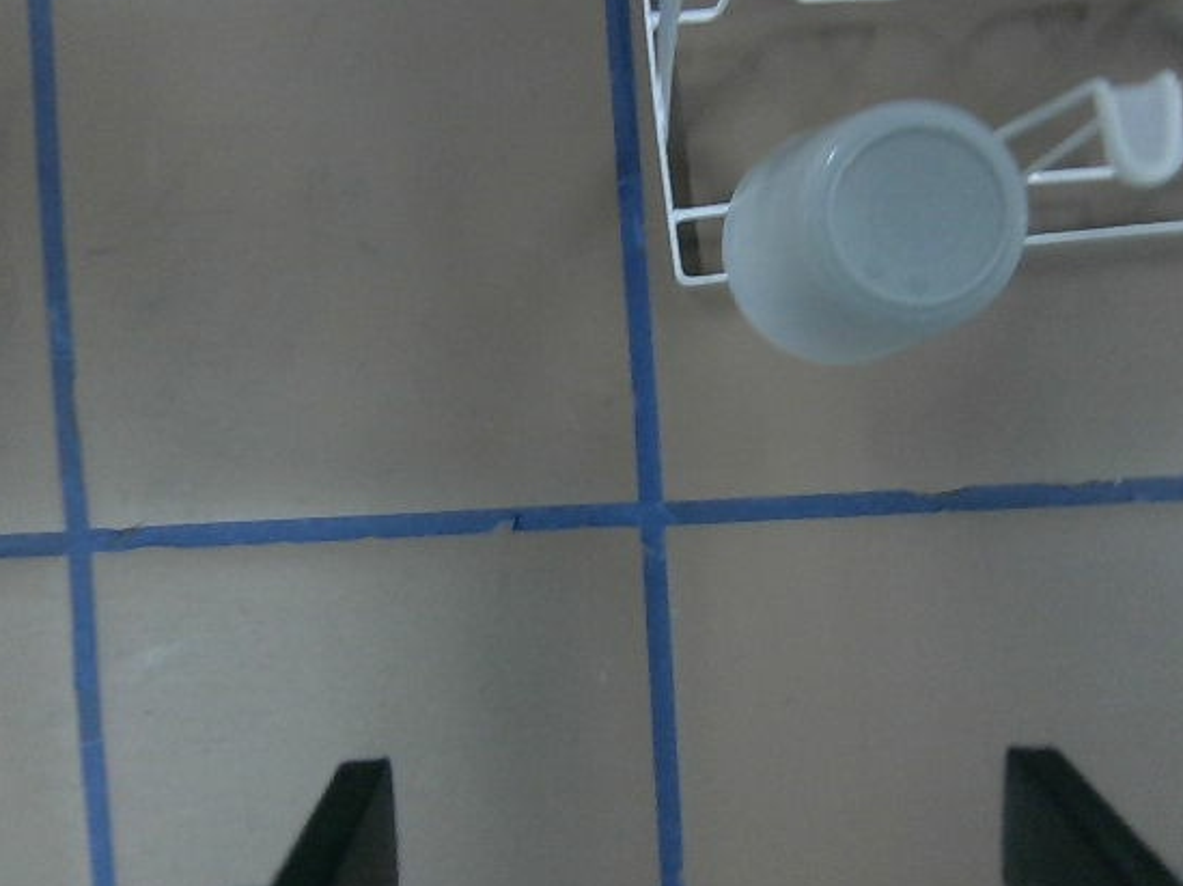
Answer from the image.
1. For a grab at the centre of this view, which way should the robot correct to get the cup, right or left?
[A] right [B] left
[A]
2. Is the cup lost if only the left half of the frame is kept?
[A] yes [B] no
[A]
